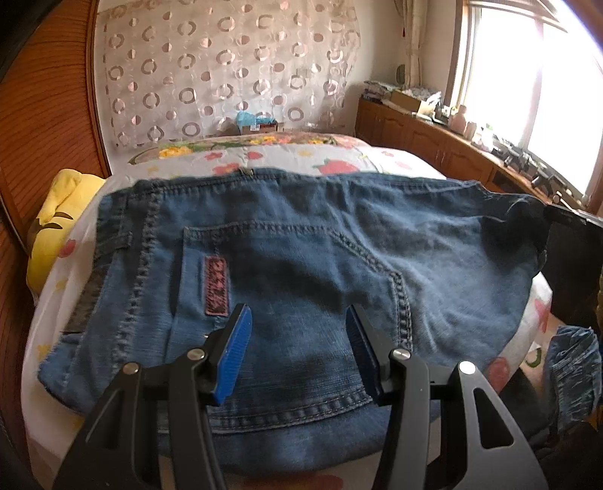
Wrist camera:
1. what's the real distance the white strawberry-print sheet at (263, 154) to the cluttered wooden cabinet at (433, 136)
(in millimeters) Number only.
1416
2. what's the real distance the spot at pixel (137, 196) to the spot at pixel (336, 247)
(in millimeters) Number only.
189
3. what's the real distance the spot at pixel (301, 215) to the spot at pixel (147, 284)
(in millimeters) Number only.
136
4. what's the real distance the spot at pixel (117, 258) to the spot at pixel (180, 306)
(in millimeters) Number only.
79
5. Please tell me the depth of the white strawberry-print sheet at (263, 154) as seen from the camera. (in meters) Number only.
0.376
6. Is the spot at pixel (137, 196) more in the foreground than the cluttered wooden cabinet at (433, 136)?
yes
